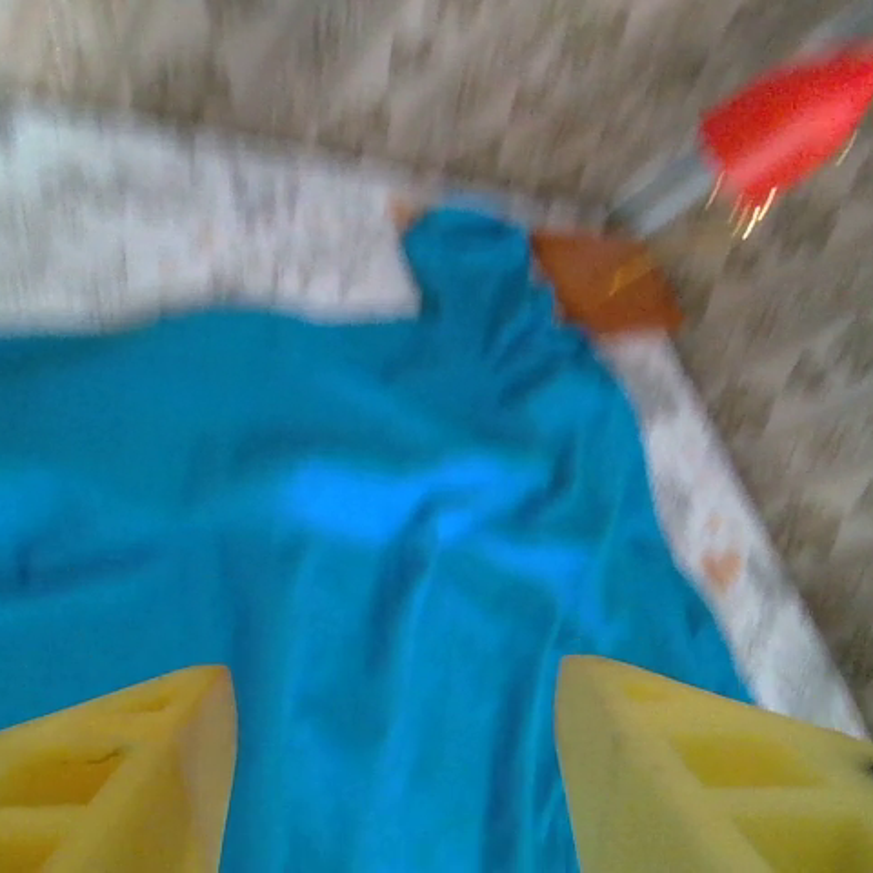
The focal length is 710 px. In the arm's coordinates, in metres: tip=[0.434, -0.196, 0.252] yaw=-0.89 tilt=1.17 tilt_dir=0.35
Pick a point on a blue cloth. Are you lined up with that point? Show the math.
Blue cloth: at (382, 519)
Going straight down, the gripper lands at: (11, 839)
Gap right in the picture ≈ 0.150 m
Gap up in the picture ≈ 0.164 m
Picture right, in the arm's axes = (cos(yaw), sin(yaw)) = (cos(-0.89), sin(-0.89)) = (0.629, -0.777)
Picture up, in the arm's axes = (-sin(yaw), cos(yaw)) = (0.777, 0.629)
Move = gap right * picture right + gap up * picture up = 0.150 * (0.629, -0.777) + 0.164 * (0.777, 0.629) = (0.222, -0.013) m
New position = tip + move = (0.434, -0.196) + (0.222, -0.013) = (0.656, -0.209) m
Distance to move = sqrt(0.222^2 + (-0.013)^2) = 0.222 m
Lined up (within 0.02 m)? 0.222 >= 0.02, so no
